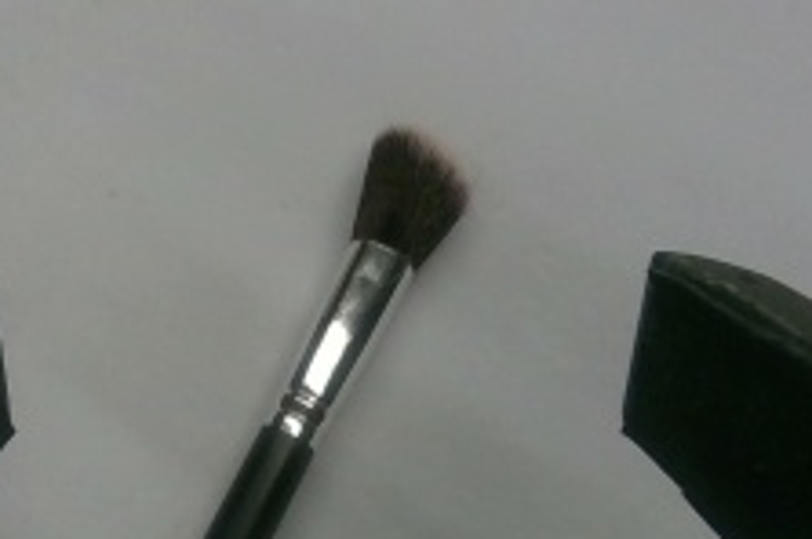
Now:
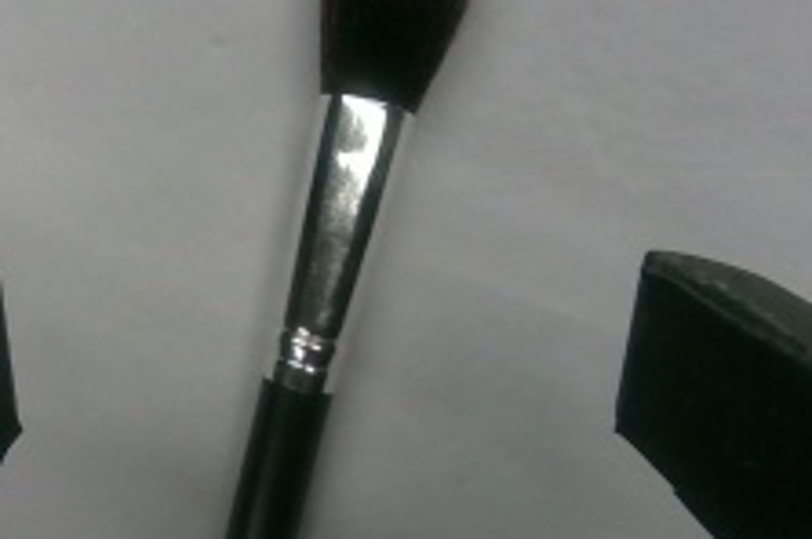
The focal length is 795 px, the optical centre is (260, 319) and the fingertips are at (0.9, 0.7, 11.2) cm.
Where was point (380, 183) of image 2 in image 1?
[382, 304]
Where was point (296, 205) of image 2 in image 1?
[317, 311]
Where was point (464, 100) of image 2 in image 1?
[447, 281]
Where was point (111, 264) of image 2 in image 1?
[162, 322]
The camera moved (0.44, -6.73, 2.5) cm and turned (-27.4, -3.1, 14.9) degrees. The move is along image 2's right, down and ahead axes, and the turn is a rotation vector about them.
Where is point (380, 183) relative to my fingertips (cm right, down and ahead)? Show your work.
In image 1: (382, 304)
Lens distortion: small
Corrected for the turn = (382, 304) rotated by (27.4, 3.1, -14.9) degrees = (384, -155)
Disparity in y = -155 - 183 = -338 px
Pixels from centre = -155 - 319 = -474 px
Depth = (focal length · move down - pixels from centre · move ahead) / disparity = (795 · (-6.73) - (-474) · 2.5) / (-338) = (-5350.35 - (-1185)) / (-338) = -4165.35 / (-338) = 12.3 cm
Right of the camera = (x - centre x) · depth / focal length = (380 - 260) · 12.3 / 795 = 1.9 cm
Down from the camera = (y - centre y) · depth / focal length = (183 - 319) · 12.3 / 795 = -2.1 cm
Offset = (right, down, depth) - fingertips = (1.9, -2.1, 12.3) - (0.9, 0.7, 11.2) = (1.0, -2.8, 1.1) cm
If I closed now, would that point be between the fingertips? no
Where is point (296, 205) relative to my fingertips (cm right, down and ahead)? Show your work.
In image 1: (317, 311)
Lens distortion: small
Corrected for the turn = (317, 311) rotated by (27.4, 3.1, -14.9) degrees = (312, -124)
Disparity in y = -124 - 205 = -329 px
Pixels from centre = -124 - 319 = -443 px
Depth = (focal length · move down - pixels from centre · move ahead) / disparity = (795 · (-6.73) - (-443) · 2.5) / (-329) = (-5350.35 - (-1107.5)) / (-329) = -4242.85 / (-329) = 12.9 cm
Right of the camera = (x - centre x) · depth / focal length = (296 - 260) · 12.9 / 795 = 0.6 cm
Down from the camera = (y - centre y) · depth / focal length = (205 - 319) · 12.9 / 795 = -1.8 cm
Offset = (right, down, depth) - fingertips = (0.6, -1.8, 12.9) - (0.9, 0.7, 11.2) = (-0.3, -2.5, 1.7) cm
If I closed now, would that point be between the fingertips? no
